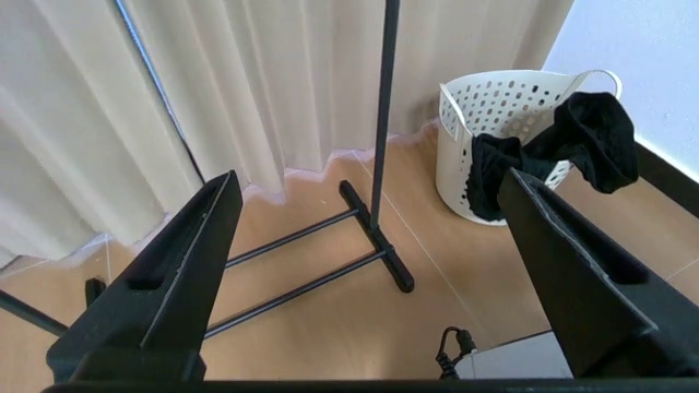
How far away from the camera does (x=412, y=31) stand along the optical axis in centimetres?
96.9

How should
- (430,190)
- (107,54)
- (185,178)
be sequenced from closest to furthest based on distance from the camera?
(107,54) < (185,178) < (430,190)

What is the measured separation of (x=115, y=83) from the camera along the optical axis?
2.398ft

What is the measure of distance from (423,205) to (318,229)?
0.336 meters

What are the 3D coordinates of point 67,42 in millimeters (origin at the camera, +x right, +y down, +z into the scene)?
(-524, -288, 671)

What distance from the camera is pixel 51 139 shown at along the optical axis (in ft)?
2.377

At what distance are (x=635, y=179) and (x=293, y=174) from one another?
2.980 ft

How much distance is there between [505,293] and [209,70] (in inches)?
35.79

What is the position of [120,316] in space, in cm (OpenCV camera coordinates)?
(-7.3, 4.0, 11.6)

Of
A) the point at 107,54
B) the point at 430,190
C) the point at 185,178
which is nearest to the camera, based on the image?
the point at 107,54

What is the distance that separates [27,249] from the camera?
3.121 ft

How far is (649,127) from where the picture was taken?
1.117m

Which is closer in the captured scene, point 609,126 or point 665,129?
point 609,126

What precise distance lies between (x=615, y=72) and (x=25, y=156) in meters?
1.648

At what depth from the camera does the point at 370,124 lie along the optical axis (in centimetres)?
115.1

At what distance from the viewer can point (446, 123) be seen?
90.8 cm

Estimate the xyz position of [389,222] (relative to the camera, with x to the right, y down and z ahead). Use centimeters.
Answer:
(13.3, 8.2, 108.4)

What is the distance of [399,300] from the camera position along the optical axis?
0.927m

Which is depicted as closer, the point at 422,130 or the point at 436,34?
the point at 436,34

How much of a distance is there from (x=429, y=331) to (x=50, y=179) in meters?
0.985

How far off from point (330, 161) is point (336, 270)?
0.426 metres

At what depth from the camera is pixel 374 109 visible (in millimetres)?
1100
